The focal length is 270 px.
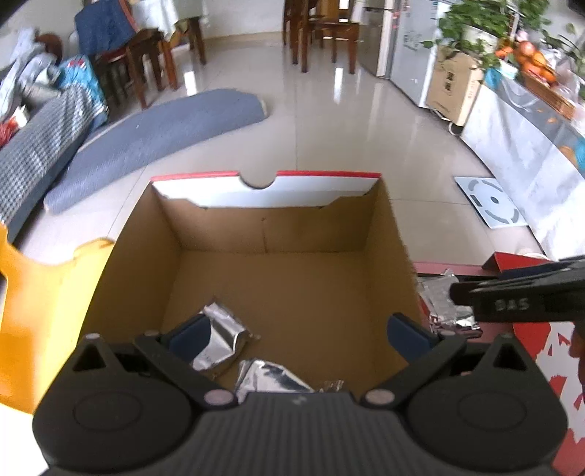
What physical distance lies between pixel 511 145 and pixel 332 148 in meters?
0.742

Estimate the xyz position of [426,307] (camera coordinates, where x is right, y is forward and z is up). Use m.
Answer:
(0.136, 0.265, -0.059)

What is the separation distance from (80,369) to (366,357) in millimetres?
245

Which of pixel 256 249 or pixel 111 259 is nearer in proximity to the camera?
pixel 111 259

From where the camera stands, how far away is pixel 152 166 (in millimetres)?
908

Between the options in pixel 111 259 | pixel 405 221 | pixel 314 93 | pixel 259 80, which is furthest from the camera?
pixel 259 80

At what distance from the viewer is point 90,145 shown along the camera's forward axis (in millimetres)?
960

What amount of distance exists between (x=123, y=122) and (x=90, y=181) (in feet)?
1.616

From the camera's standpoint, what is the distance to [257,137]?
101.7 centimetres

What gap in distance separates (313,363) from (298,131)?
1.001 m

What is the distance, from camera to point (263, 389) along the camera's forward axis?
21.3cm

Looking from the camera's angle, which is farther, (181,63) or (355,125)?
(181,63)

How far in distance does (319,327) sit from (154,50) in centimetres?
202.1

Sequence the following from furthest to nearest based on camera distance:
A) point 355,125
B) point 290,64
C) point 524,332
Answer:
point 290,64, point 355,125, point 524,332

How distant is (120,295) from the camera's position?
0.653ft

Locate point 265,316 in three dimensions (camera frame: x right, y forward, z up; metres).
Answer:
(-0.036, 0.282, -0.068)

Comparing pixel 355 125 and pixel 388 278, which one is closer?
pixel 388 278

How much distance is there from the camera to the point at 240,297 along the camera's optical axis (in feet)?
0.971

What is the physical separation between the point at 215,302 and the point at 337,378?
14.0 centimetres

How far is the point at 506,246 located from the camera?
2.263 ft

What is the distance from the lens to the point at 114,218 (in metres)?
0.746

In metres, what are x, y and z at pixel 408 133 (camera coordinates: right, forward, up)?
(0.498, 1.088, 0.537)

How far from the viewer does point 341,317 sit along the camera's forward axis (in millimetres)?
280
